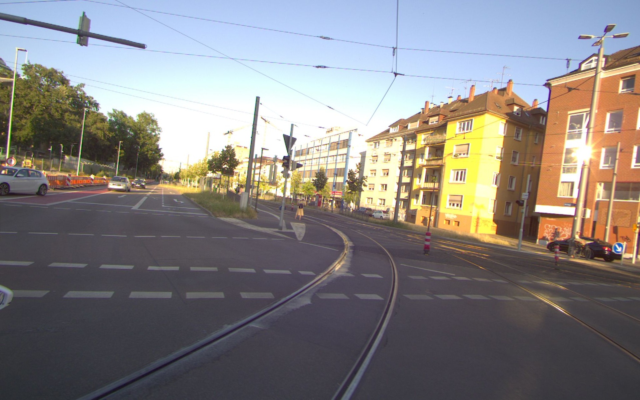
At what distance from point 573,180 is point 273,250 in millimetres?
35032

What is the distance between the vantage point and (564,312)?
6.26 m

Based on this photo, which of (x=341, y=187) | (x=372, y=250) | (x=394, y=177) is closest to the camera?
(x=372, y=250)

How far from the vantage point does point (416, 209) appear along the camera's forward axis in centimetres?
5448

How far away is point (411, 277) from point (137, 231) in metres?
7.82

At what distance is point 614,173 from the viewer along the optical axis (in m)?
28.9

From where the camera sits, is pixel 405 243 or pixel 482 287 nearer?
pixel 482 287

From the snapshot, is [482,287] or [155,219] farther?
[155,219]

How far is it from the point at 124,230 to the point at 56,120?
293 ft

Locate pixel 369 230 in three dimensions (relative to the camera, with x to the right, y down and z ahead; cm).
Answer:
(312, 133, 2134)

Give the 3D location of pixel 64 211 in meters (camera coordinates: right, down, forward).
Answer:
(-9.77, 0.09, 12.49)

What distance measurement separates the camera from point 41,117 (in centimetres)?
7325

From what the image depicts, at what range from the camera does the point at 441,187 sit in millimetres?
46650

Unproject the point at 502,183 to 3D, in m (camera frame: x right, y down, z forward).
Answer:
(23.78, -3.23, 43.33)

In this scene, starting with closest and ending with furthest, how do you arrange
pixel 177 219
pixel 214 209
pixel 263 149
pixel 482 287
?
pixel 482 287
pixel 177 219
pixel 214 209
pixel 263 149

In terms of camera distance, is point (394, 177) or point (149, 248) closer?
point (149, 248)

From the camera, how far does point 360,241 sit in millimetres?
13789

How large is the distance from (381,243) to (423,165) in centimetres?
3877

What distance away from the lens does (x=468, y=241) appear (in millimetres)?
22708

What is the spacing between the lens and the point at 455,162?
44.8 metres

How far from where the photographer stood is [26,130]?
253 ft

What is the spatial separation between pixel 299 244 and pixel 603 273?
1249 centimetres

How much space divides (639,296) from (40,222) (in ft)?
54.4
